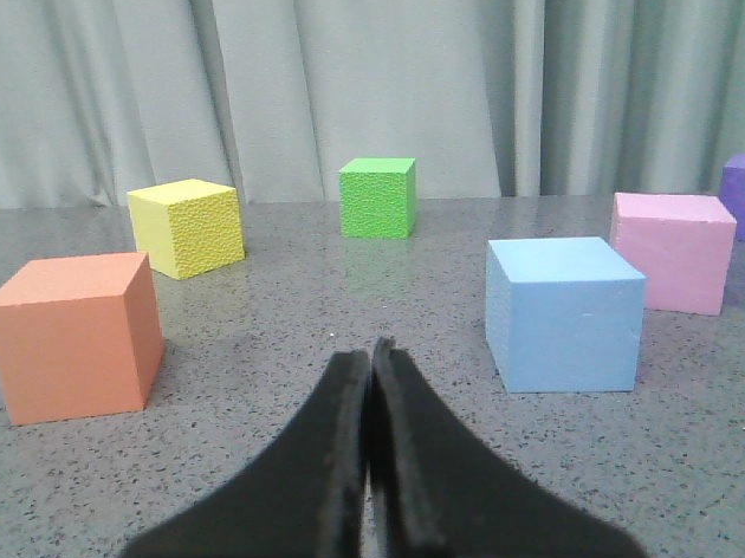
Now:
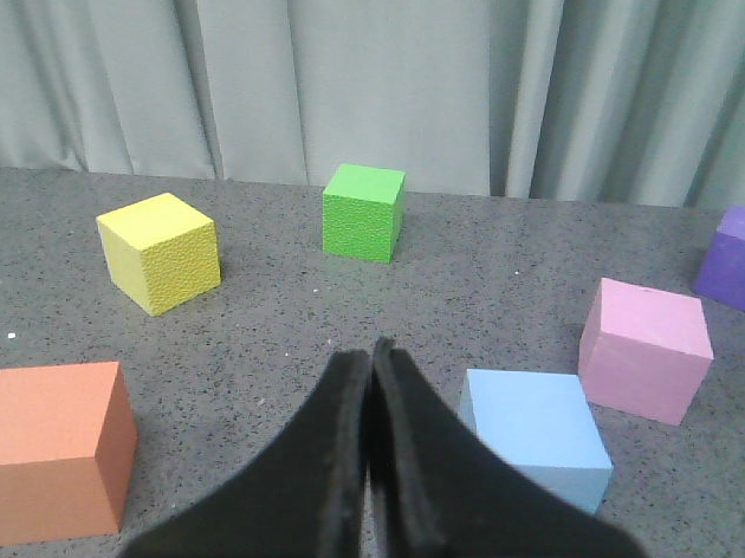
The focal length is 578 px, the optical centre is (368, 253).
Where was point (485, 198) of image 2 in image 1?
[496, 198]
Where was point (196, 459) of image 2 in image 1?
[223, 360]
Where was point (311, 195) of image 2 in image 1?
[329, 205]
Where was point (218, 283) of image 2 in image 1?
[241, 257]
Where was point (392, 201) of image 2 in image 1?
[404, 171]
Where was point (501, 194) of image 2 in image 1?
[513, 195]
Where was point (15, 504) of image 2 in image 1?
[40, 361]
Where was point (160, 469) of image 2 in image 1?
[186, 369]
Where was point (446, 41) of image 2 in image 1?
[442, 49]
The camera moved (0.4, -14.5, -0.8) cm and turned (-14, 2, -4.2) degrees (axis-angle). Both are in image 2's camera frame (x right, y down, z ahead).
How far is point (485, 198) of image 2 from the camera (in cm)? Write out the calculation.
Match in image 1: (496, 198)
Lens distortion: small
Corrected for the turn = (496, 198) rotated by (14, -2, 4.2) degrees = (490, 60)
Shift in y = 60 - 198 = -138 px
Pixels from centre = 60 - 253 = -193 px
Depth = (focal length · move down - pixels from centre · move ahead) / shift = (578 · (-14.5) - (-193) · (-0.8)) / (-138) = (-8381 - 154.4) / (-138) = -8535.4 / (-138) = 61.9 cm
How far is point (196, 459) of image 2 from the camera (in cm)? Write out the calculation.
Match in image 1: (223, 360)
Lens distortion: small
Corrected for the turn = (223, 360) rotated by (14, -2, 4.2) degrees = (201, 206)
Shift in y = 206 - 459 = -253 px
Pixels from centre = 206 - 253 = -47 px
Depth = (focal length · move down - pixels from centre · move ahead) / shift = (578 · (-14.5) - (-47) · (-0.8)) / (-253) = (-8381 - 37.6) / (-253) = -8418.6 / (-253) = 33.3 cm
